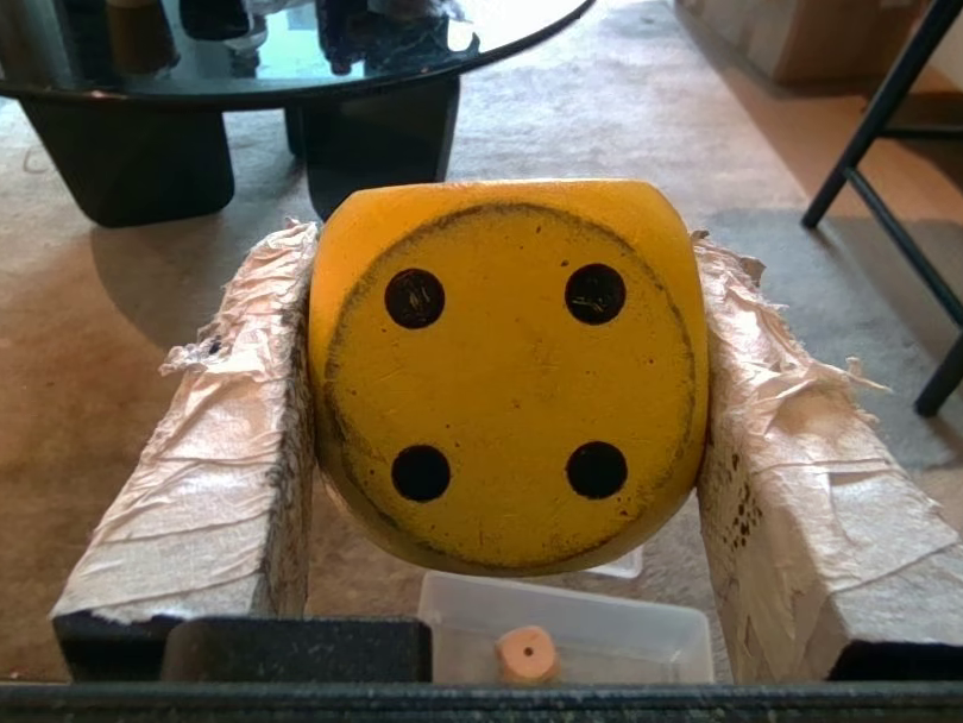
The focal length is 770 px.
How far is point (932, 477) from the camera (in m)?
0.929
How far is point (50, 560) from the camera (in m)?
0.833
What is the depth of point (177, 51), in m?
0.770
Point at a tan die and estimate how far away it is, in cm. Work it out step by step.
Location: (527, 654)
Endpoints: (499, 663), (557, 649)
Apparent span = √((557 − 499)² + (663 − 649)²) = 60 px
True span ≈ 5.5 cm
Distance = focal length × true span ÷ apparent span = 770 × 5.5 ÷ 60 = 70.6 cm
